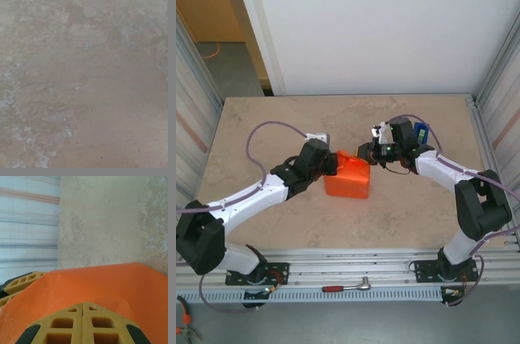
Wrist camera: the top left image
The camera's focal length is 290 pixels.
### What's the camera depth reading for the spot at pixel x=0, y=17? (in inches)
about 12 in

### depth check: the spot at pixel x=20, y=123 vs the spot at pixel x=132, y=32, which is farther
the spot at pixel x=132, y=32

### What's the depth to the spot at pixel x=114, y=138? (in inches)
about 11 in

### Tell me the distance from the viewpoint to the spot at pixel x=110, y=70. (in inches)
about 12 in

### Depth to the spot at pixel x=149, y=161, please. (in inches)
about 11 in

### How far does the camera sit from the spot at pixel x=164, y=78? (in inches)
about 13 in

### Please compute the straight-line distance between the spot at pixel x=20, y=123 and the spot at pixel x=0, y=17. (in inches)
about 5 in

